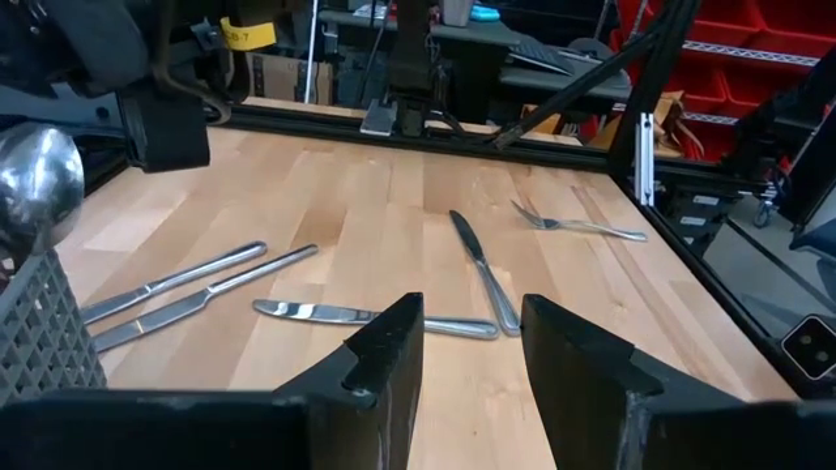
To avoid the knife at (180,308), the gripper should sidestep right.
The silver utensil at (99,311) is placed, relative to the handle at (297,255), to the left in this shot.
